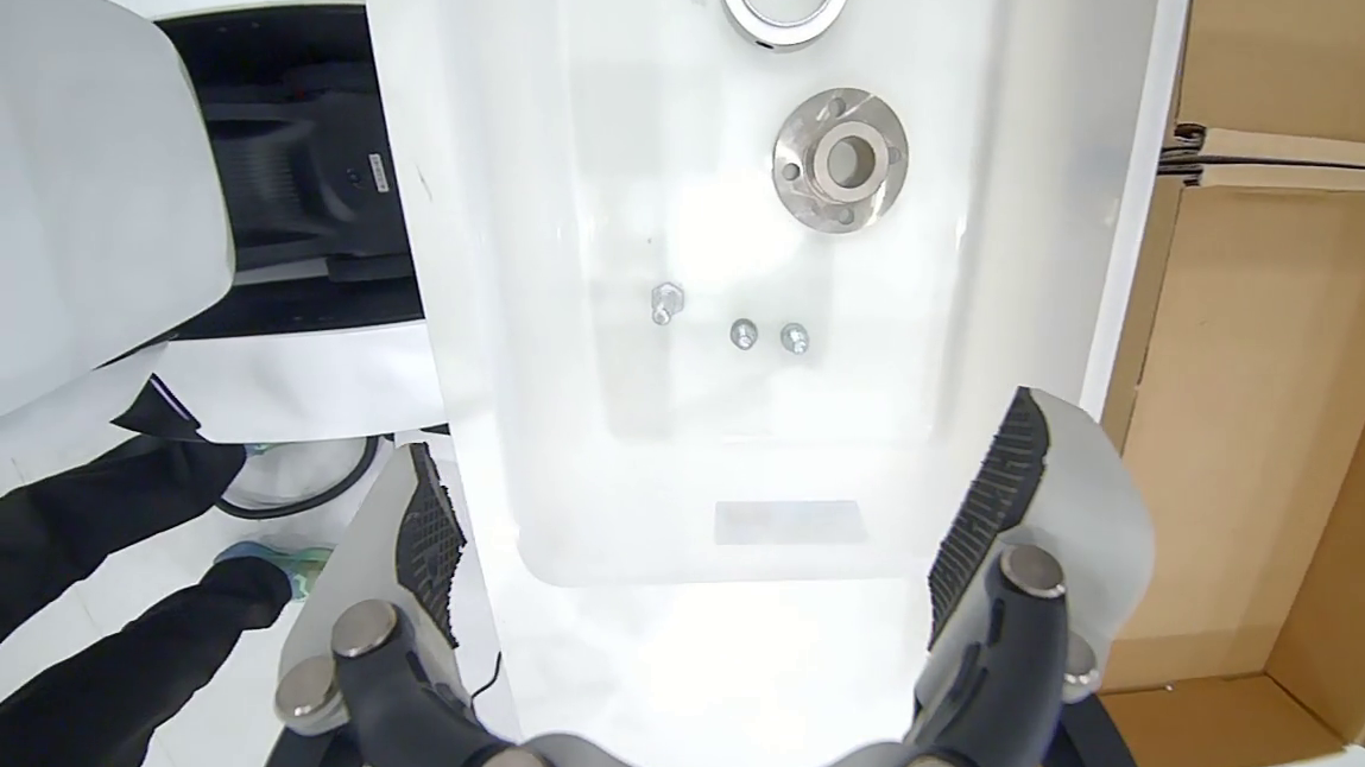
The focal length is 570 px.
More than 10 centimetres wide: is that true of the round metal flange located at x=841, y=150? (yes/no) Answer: No.
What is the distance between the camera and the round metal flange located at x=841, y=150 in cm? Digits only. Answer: 23.3
